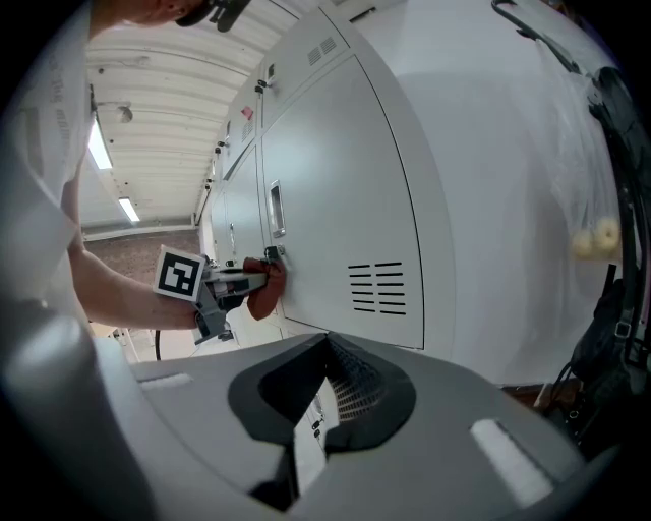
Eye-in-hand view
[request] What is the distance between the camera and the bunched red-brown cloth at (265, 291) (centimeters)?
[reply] 27.8 cm
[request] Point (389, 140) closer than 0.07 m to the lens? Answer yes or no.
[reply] No
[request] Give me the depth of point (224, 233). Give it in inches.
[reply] 21.4 in
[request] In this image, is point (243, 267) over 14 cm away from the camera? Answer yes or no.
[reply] Yes
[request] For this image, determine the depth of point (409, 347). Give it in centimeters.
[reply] 14.9 cm
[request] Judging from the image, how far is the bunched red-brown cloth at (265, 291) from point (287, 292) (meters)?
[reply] 0.041 m
